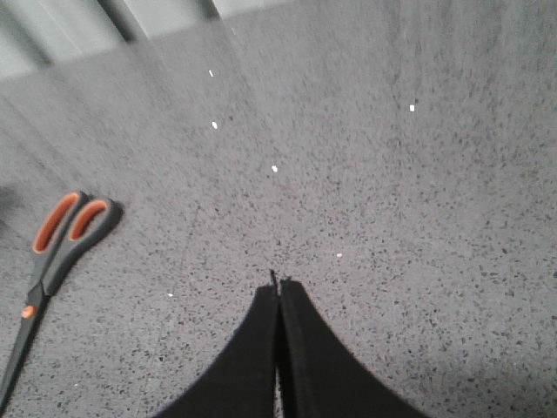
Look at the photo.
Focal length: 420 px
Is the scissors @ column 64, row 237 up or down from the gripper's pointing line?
down
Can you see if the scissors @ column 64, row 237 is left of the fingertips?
Yes.
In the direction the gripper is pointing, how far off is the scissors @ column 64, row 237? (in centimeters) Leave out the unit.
23.9
